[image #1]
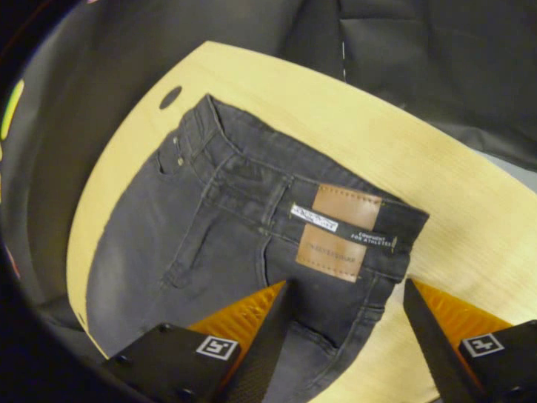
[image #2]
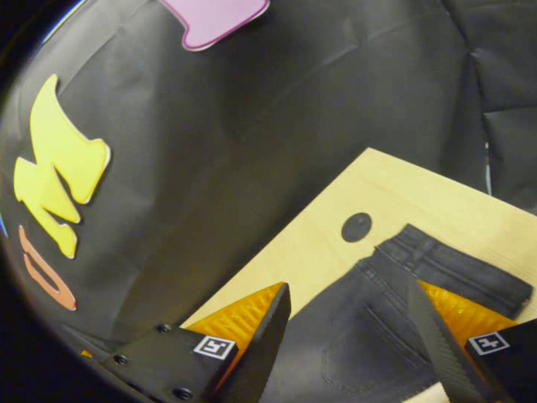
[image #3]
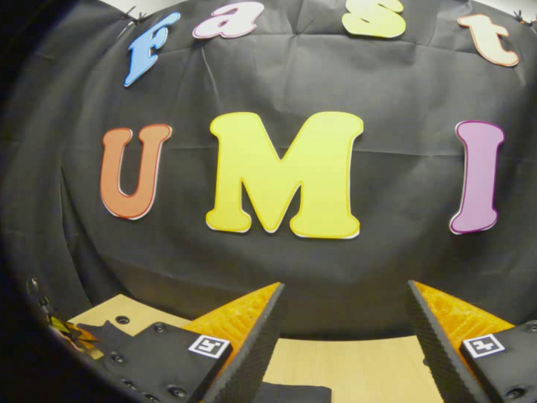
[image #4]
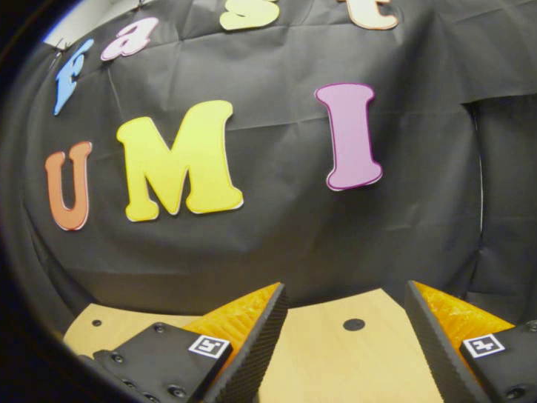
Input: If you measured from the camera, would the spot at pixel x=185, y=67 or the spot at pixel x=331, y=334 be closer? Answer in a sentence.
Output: Comparing how far the spot at pixel x=185, y=67 and the spot at pixel x=331, y=334 are from the camera, the nearer is the spot at pixel x=331, y=334.
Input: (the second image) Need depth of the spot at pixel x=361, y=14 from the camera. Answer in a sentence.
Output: Along the camera's viewing axis, the spot at pixel x=361, y=14 is 12.2 inches out.
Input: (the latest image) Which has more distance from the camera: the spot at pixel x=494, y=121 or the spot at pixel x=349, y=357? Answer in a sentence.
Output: Seen from the camera, of the spot at pixel x=349, y=357 and the spot at pixel x=494, y=121 the further one is the spot at pixel x=494, y=121.
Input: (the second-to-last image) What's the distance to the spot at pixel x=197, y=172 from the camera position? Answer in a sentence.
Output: The camera sees the spot at pixel x=197, y=172 at a depth of 23.7 inches.
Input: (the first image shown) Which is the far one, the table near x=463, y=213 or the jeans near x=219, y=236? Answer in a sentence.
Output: For the table near x=463, y=213 versus the jeans near x=219, y=236, the deeper object is the jeans.
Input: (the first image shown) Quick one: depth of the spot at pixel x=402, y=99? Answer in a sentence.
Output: The spot at pixel x=402, y=99 sits 28.4 inches from the camera.
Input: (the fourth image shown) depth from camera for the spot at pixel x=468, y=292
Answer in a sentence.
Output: The depth of the spot at pixel x=468, y=292 is 25.0 inches.
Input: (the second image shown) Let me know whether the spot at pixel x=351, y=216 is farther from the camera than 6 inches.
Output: Yep.
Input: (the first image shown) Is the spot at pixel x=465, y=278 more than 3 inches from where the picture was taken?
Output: Yep.
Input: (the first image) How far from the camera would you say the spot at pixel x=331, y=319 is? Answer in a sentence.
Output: Measured from the camera, the spot at pixel x=331, y=319 is 5.9 inches away.
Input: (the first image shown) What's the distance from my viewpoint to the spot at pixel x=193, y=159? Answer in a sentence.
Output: The image puts the spot at pixel x=193, y=159 at a depth of 10.0 inches.
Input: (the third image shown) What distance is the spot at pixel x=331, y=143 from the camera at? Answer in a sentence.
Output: Seen from the camera, the spot at pixel x=331, y=143 lies at a depth of 20.2 inches.
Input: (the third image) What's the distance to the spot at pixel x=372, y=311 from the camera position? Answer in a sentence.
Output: The scene depth at the spot at pixel x=372, y=311 is 20.9 inches.
